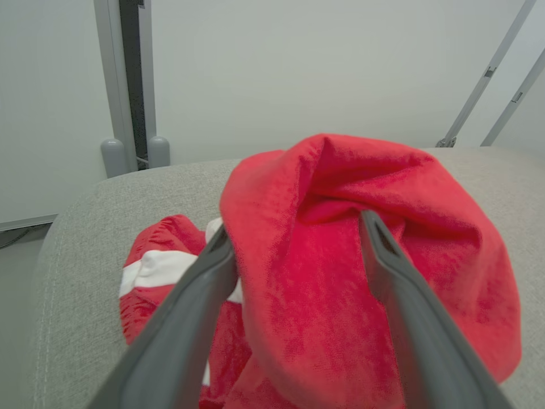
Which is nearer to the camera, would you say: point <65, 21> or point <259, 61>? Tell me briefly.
Point <65, 21>, I think.
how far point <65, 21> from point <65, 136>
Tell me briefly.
I'd say 0.187m.
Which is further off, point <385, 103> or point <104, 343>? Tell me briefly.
Point <385, 103>, by depth.
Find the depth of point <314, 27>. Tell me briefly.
Around 0.552m.
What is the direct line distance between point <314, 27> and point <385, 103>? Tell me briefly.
~0.337m
